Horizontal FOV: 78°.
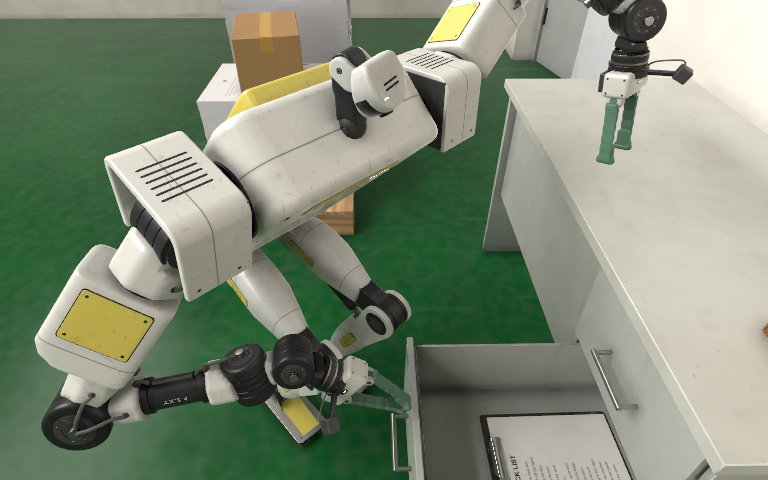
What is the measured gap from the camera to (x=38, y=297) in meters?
1.88

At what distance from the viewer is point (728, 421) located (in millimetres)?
668

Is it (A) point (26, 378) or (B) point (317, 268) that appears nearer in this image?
(B) point (317, 268)

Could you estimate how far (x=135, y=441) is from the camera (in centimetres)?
142.7

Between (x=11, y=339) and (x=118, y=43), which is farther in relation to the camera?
(x=118, y=43)

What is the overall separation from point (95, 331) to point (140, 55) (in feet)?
13.34

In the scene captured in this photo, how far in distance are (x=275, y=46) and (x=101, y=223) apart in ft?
3.94

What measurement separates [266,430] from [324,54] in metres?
1.83

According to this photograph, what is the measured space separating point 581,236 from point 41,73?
13.906 ft

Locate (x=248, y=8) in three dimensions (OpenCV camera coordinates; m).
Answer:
(-0.654, -1.117, 2.291)

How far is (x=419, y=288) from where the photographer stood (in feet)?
6.31

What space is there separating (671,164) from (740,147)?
0.800 feet

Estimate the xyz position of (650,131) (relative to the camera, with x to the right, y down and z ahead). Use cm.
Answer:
(75.3, -30.7, 134.2)

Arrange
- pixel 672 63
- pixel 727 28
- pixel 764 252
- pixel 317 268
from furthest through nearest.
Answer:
pixel 672 63, pixel 727 28, pixel 317 268, pixel 764 252

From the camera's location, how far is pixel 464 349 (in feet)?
3.75

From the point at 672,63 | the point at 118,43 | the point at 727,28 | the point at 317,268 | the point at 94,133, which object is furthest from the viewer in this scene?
the point at 118,43

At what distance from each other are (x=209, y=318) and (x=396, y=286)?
2.400 ft

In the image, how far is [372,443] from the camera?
1425 millimetres

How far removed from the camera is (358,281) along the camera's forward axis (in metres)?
1.21

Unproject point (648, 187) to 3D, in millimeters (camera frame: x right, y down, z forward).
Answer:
(625, -124, 1123)

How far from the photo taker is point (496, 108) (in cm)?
323.5

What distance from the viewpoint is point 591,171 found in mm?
1177

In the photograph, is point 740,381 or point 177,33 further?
point 177,33
